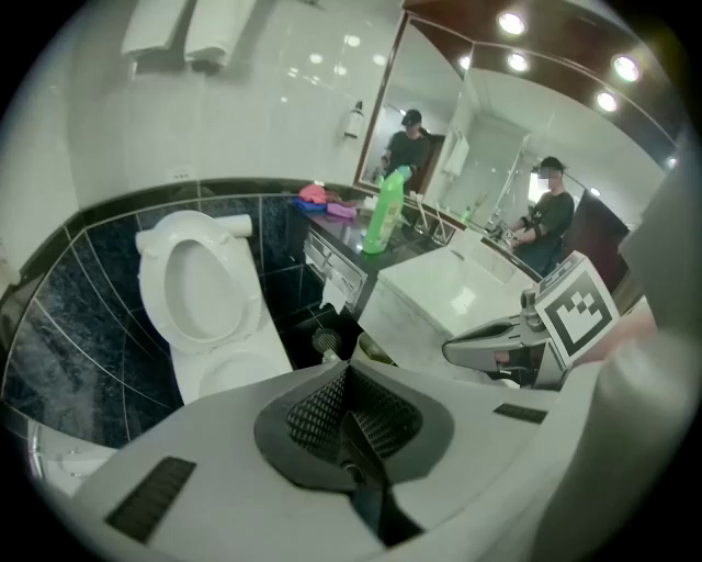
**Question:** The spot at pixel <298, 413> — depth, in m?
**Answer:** 0.062 metres

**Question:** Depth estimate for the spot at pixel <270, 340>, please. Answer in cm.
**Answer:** 58.7 centimetres

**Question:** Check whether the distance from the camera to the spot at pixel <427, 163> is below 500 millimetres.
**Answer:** Nope

